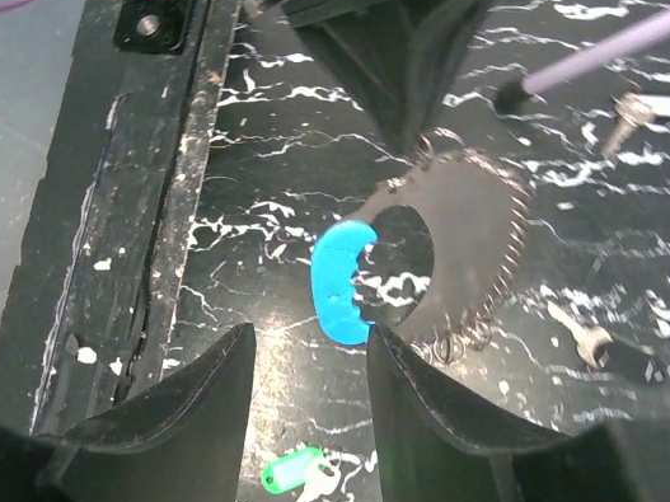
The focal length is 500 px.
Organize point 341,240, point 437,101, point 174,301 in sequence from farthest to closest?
1. point 174,301
2. point 341,240
3. point 437,101

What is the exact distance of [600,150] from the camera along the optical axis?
390mm

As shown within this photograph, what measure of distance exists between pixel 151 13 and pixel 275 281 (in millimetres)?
288

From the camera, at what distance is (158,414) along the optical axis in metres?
0.078

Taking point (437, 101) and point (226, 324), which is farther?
point (226, 324)

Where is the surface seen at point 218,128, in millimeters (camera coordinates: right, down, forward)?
(-102, -106, 434)

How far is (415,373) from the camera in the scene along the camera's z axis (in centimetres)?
10.3

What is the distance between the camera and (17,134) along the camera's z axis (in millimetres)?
457

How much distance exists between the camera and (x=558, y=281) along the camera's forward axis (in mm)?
369

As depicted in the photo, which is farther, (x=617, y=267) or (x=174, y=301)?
(x=174, y=301)

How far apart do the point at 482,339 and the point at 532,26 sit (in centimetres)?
26.3

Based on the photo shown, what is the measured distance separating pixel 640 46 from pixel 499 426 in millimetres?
325

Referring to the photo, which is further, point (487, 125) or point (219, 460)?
point (487, 125)

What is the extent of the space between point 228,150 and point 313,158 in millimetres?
75

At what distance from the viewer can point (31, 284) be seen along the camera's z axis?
41.6 cm

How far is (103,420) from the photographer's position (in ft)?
0.248

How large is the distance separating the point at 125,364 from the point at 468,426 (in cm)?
37.8

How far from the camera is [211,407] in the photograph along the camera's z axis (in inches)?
3.46

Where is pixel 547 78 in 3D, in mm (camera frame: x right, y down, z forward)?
(151, -123, 365)

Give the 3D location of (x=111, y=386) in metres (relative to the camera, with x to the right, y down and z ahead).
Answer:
(-0.181, 0.110, 0.391)

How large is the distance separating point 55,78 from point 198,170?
0.183 metres

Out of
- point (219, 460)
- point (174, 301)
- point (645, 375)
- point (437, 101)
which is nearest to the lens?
point (219, 460)

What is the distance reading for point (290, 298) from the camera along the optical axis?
0.388 meters
